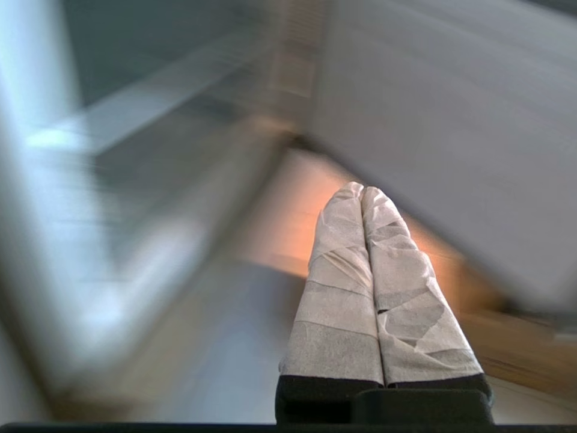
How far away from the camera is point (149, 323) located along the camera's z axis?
0.405m

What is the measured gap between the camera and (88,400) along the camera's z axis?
33.4cm

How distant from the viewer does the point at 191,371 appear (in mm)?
411

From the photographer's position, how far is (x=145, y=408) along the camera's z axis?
1.242ft

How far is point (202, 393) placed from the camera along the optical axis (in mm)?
394
